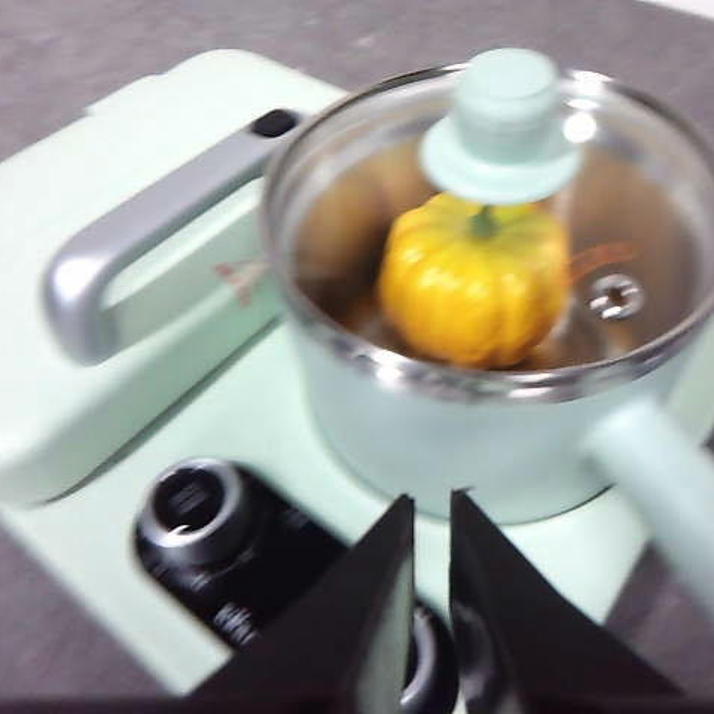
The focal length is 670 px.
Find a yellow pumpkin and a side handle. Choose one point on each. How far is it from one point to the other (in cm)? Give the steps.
Yellow pumpkin: pixel (472, 278), depth ≈ 25.8 cm
Side handle: pixel (88, 261), depth ≈ 23.9 cm
Gap across the image ≈ 13.7 cm
Depth gap = 25.8 - 23.9 = 1.9 cm
Straight-line distance = √(gap across the image² + depth gap²) = √(13.7² + 1.9²) = 13.8 cm
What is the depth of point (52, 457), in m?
0.245
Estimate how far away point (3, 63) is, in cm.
58.2
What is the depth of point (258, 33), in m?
0.602
